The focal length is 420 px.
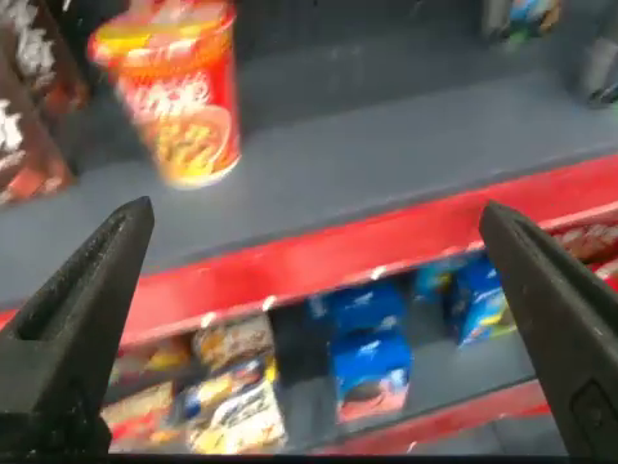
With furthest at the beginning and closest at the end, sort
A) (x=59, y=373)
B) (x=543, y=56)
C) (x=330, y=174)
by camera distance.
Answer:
(x=543, y=56)
(x=330, y=174)
(x=59, y=373)

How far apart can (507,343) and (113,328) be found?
644 millimetres

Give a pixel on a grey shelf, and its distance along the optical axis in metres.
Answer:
(388,142), 0.340 metres

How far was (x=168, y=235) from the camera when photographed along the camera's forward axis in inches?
10.64

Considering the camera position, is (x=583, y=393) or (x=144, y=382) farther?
(x=144, y=382)

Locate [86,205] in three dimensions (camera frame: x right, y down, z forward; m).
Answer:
(-0.156, -0.019, 0.294)

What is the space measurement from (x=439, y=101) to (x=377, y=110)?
0.056 m

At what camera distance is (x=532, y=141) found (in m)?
0.335

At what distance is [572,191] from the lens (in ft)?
1.030

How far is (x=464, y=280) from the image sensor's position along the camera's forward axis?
0.592 meters

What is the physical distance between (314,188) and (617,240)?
0.626m

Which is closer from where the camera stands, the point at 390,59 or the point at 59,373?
the point at 59,373

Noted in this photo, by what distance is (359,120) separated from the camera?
36.4 cm

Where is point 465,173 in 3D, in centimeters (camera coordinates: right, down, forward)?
(11.2, -4.2, 31.0)

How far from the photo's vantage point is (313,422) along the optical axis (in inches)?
21.12

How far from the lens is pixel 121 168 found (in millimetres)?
322

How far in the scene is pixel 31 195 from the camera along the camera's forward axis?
296 millimetres

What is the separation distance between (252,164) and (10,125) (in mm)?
161

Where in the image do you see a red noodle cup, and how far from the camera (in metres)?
(174, 89), 0.247 metres
